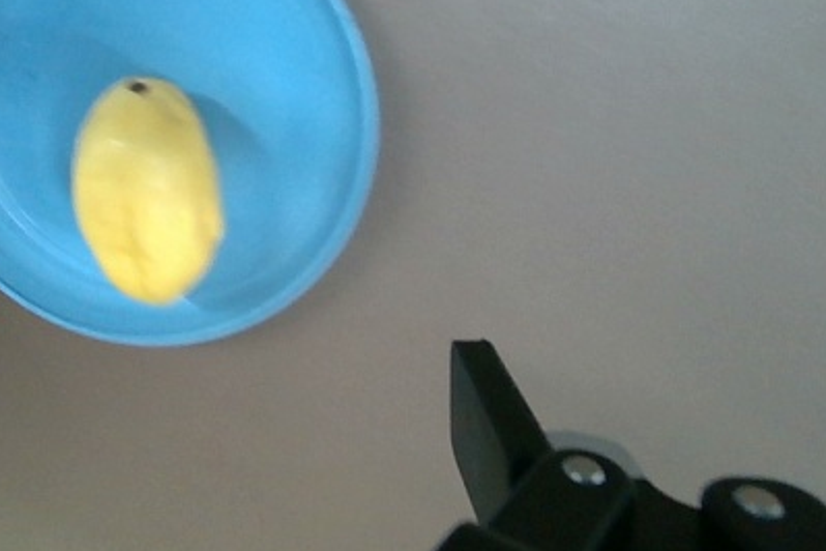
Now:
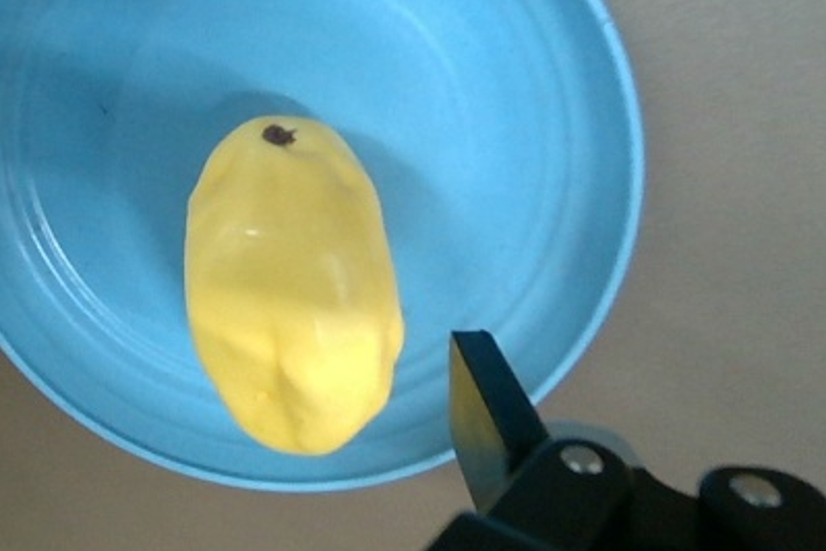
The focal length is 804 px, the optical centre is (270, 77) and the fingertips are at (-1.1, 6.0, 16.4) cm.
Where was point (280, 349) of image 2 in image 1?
[130, 219]
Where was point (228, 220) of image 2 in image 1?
[102, 138]
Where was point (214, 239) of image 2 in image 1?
[93, 151]
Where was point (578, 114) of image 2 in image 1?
[338, 82]
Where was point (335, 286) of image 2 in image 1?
[165, 179]
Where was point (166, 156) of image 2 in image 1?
[73, 109]
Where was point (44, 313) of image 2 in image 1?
out of view
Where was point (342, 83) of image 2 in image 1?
[192, 61]
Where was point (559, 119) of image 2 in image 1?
[327, 85]
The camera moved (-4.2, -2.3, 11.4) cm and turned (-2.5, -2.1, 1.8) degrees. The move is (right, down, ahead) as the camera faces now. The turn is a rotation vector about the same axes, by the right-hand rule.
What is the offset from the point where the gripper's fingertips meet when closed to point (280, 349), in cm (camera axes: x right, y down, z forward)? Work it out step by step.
In image 1: (130, 219)
Lens distortion: small
Corrected for the turn = (130, 219) rotated by (2.5, 2.1, -1.8) degrees = (165, 186)
Shift in y = 186 - 349 = -163 px
Pixels from centre = 186 - 77 = 109 px
Depth = (focal length * move down - pixels from centre * move ahead) / shift = (804 * (-2.3) - 109 * 11.4) / (-163) = (-1849.2 - 1242.6) / (-163) = -3091.8 / (-163) = 19.0 cm
Right of the camera = (x - centre x) * depth / focal length = (280 - 270) * 19.0 / 804 = 0.2 cm
Down from the camera = (y - centre y) * depth / focal length = (349 - 77) * 19.0 / 804 = 6.4 cm
Offset = (right, down, depth) - fingertips = (0.2, 6.4, 19.0) - (-1.1, 6.0, 16.4) = (1.3, 0.4, 2.6) cm
Between the fingers? no
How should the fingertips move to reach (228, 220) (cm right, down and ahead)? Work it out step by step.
In image 1: (102, 138)
Lens distortion: small
Corrected for the turn = (102, 138) rotated by (2.5, 2.1, -1.8) degrees = (134, 107)
Shift in y = 107 - 220 = -113 px
Pixels from centre = 107 - 77 = 30 px
Depth = (focal length * move down - pixels from centre * move ahead) / shift = (804 * (-2.3) - 30 * 11.4) / (-113) = (-1849.2 - 342) / (-113) = -2191.2 / (-113) = 19.4 cm
Right of the camera = (x - centre x) * depth / focal length = (228 - 270) * 19.4 / 804 = -1.0 cm
Down from the camera = (y - centre y) * depth / focal length = (220 - 77) * 19.4 / 804 = 3.5 cm
Offset = (right, down, depth) - fingertips = (-1.0, 3.5, 19.4) - (-1.1, 6.0, 16.4) = (0.1, -2.5, 3.0) cm
Between the fingers? no
